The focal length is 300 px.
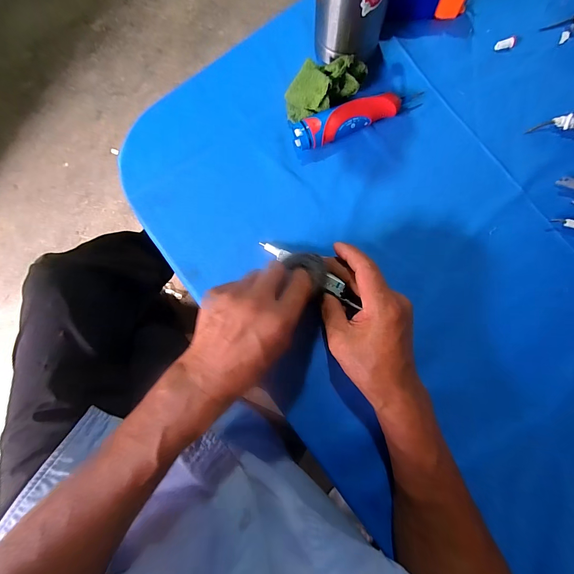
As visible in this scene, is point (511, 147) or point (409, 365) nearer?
point (409, 365)

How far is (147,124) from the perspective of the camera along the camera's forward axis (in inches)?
14.70

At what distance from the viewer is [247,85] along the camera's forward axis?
1.227 ft

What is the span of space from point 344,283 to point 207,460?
0.24 meters

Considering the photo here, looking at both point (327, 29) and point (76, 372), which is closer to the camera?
point (327, 29)

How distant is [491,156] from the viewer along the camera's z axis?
348mm

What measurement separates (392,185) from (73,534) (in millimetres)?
421

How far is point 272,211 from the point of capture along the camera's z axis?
356mm

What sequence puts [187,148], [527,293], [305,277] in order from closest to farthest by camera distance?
[305,277] < [527,293] < [187,148]

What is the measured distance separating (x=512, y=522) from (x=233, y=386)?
1.000 ft

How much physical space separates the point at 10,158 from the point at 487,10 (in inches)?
56.05

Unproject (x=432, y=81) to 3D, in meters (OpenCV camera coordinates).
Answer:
(0.178, -0.251, 0.356)

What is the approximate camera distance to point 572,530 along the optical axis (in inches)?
11.73

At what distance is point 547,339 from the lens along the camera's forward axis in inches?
12.62

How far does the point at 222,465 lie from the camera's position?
334 mm

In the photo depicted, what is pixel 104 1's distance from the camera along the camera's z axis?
110.3 centimetres

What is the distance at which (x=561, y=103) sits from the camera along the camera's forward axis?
34.3 cm

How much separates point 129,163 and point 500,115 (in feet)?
1.49

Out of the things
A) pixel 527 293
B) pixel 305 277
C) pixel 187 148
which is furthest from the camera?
pixel 187 148

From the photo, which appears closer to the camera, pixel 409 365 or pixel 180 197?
pixel 409 365

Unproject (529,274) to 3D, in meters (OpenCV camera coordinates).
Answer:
(0.266, -0.014, 0.326)

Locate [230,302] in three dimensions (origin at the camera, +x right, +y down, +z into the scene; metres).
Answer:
(-0.047, 0.013, 0.254)

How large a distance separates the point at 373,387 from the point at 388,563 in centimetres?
12.0
